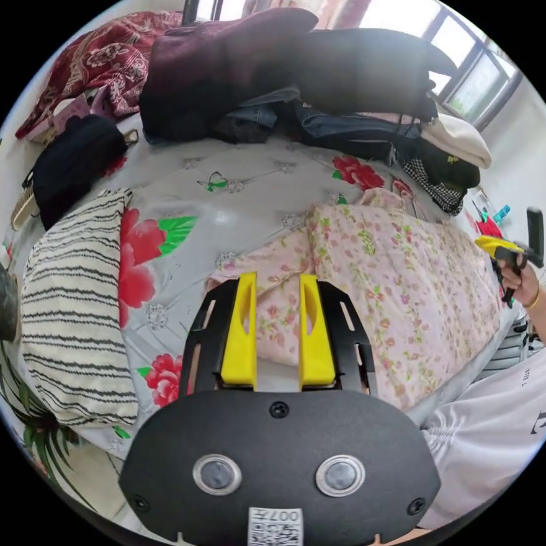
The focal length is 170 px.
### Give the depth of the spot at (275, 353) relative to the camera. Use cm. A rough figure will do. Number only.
20

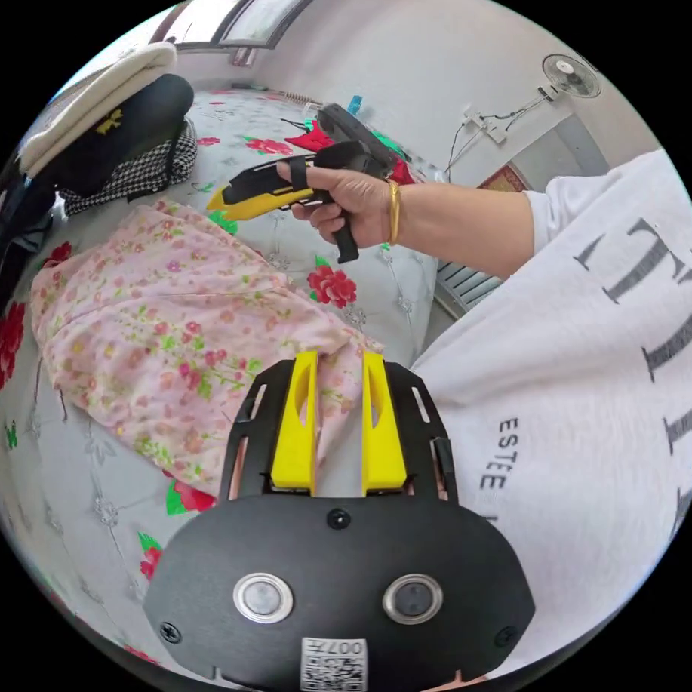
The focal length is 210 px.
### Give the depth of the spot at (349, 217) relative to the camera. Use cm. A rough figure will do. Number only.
21

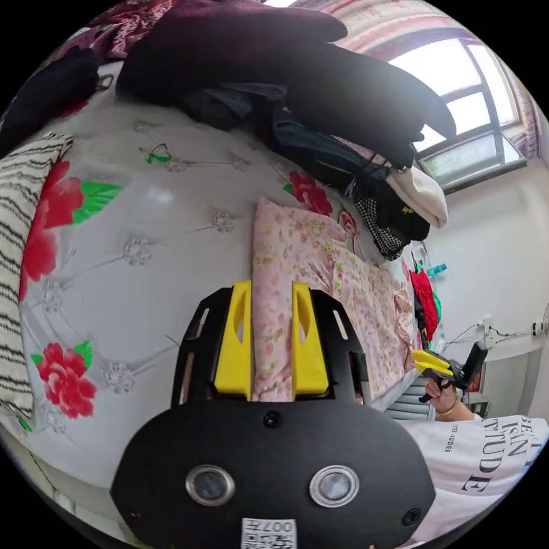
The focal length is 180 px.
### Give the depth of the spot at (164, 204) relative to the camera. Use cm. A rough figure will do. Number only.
19

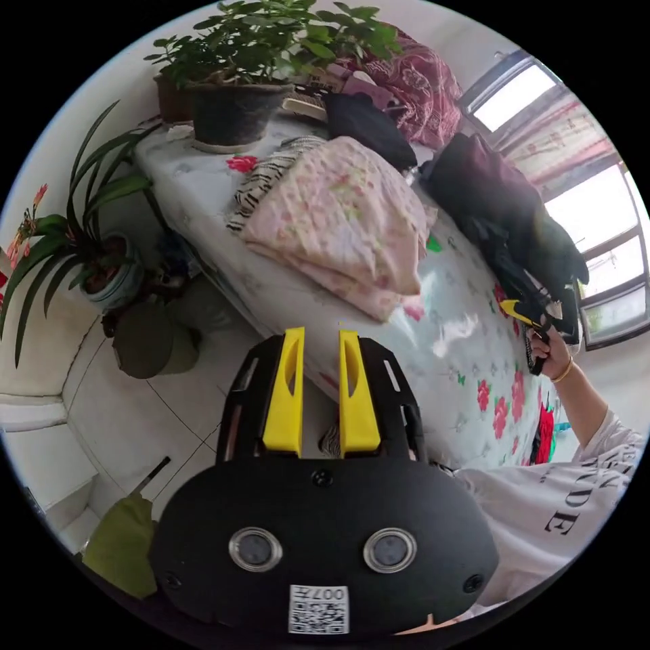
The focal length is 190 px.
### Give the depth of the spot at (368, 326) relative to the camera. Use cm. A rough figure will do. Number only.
29

